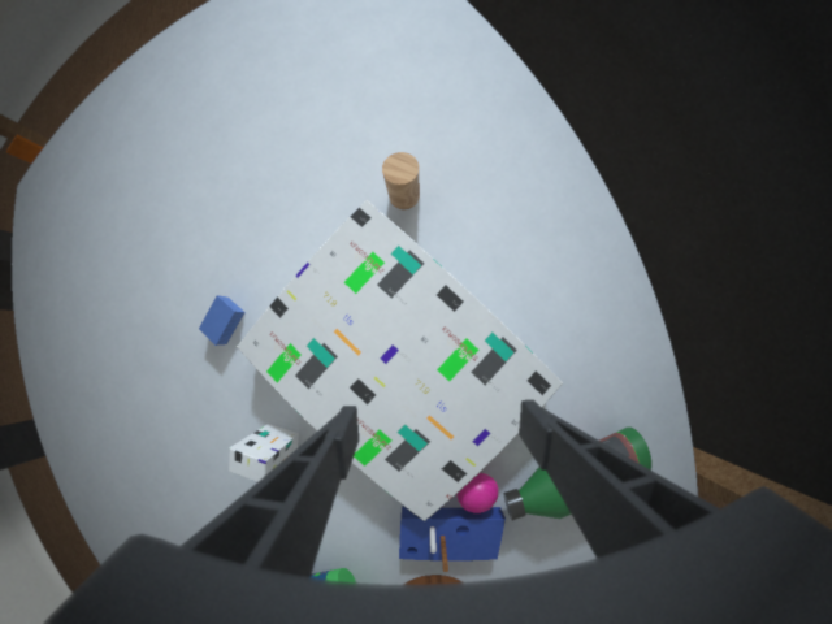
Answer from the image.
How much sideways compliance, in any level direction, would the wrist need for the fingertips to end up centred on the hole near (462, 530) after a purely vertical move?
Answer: 16 cm
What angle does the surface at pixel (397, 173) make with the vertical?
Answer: 90 degrees
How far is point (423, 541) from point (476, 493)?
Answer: 8 cm
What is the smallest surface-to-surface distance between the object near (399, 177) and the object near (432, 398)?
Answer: 2 cm
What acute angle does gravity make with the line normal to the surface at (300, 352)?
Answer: 0 degrees
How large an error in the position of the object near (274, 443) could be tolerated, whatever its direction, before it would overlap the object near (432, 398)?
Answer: 4 cm
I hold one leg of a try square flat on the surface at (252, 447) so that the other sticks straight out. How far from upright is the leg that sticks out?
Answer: 90 degrees
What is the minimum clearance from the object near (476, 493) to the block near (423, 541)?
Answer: 1 cm
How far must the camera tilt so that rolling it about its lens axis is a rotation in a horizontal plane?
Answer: 3 degrees
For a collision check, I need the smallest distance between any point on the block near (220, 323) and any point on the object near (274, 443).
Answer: 9 cm
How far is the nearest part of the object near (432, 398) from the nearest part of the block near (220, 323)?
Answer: 3 cm
